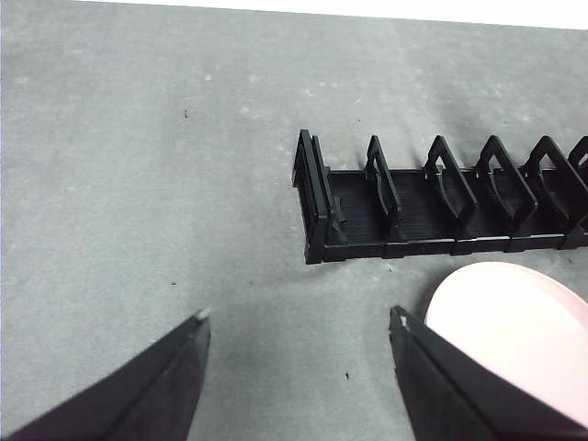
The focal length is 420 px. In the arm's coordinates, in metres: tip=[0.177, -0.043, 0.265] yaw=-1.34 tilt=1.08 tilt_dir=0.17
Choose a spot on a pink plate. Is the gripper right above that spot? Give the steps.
Pink plate: pixel (505, 312)
Where the gripper would land: below the picture
Error right in the picture ≈ 0.232 m
Error up in the picture ≈ 0.150 m
Picture right, in the arm's axes = (cos(yaw), sin(yaw)) = (cos(-1.34), sin(-1.34)) = (0.229, -0.973)
Picture up, in the arm's axes = (-sin(yaw), cos(yaw)) = (0.973, 0.229)
Move = error right * picture right + error up * picture up = 0.232 * (0.229, -0.973) + 0.150 * (0.973, 0.229) = (0.199, -0.191) m
Target = tip + move = (0.177, -0.043) + (0.199, -0.191) = (0.376, -0.234) m
Distance to move = sqrt(0.199^2 + (-0.191)^2) = 0.276 m
Lined up (within 0.02 m)? 0.276 >= 0.02, so no
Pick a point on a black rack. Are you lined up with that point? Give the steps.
Black rack: pixel (377, 210)
Where the gripper would land: below the picture
Error right in the picture ≈ 0.110 m
Error up in the picture ≈ 0.258 m
Picture right, in the arm's axes = (cos(yaw), sin(yaw)) = (cos(-1.34), sin(-1.34)) = (0.229, -0.973)
Picture up, in the arm's axes = (-sin(yaw), cos(yaw)) = (0.973, 0.229)
Move = error right * picture right + error up * picture up = 0.110 * (0.229, -0.973) + 0.258 * (0.973, 0.229) = (0.276, -0.048) m
Target = tip + move = (0.177, -0.043) + (0.276, -0.048) = (0.453, -0.091) m
Distance to move = sqrt(0.276^2 + (-0.048)^2) = 0.280 m
Lined up (within 0.02 m)? 0.280 >= 0.02, so no
